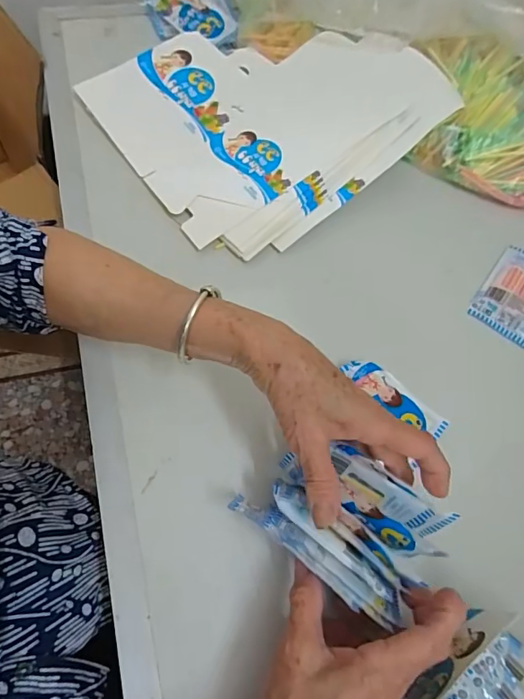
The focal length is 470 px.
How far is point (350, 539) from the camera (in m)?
0.309
